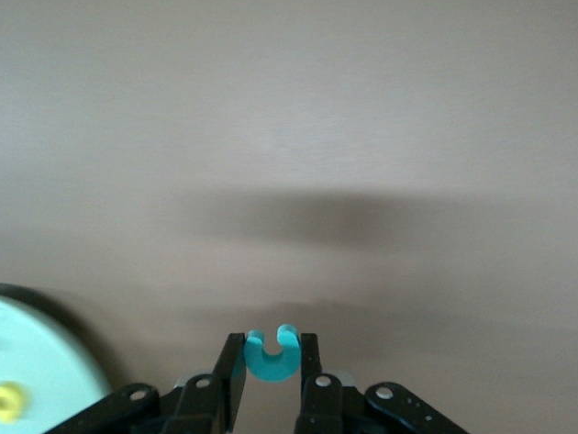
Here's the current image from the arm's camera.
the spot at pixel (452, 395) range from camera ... 0.215 m
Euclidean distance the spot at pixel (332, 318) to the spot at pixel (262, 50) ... 0.165 m
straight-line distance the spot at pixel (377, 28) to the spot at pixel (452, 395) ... 0.221 m
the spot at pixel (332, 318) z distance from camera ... 0.219 m
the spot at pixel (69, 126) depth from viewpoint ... 0.225 m
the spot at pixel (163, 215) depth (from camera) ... 0.224 m
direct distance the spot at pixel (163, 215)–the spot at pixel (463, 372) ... 0.209 m
